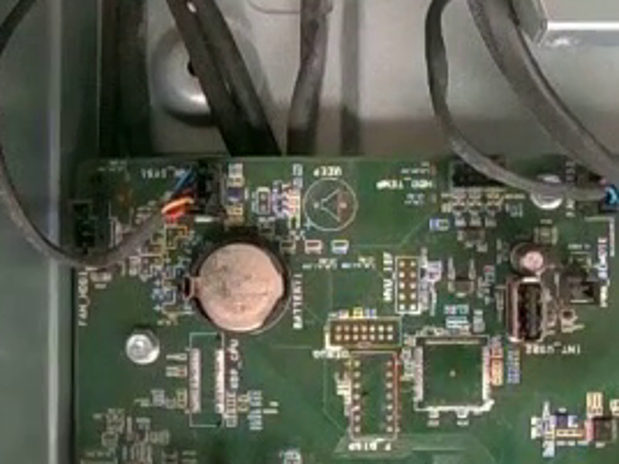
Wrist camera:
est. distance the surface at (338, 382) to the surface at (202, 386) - 3.2 centimeters.
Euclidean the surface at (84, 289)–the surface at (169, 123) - 4.8 centimeters.
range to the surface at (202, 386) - 21.7 centimeters.
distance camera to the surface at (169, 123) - 23.8 centimeters.
